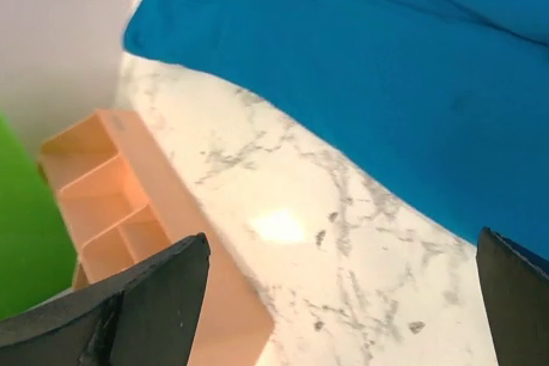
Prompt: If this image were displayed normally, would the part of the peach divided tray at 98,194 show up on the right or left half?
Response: left

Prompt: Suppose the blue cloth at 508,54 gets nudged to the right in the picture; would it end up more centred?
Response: no

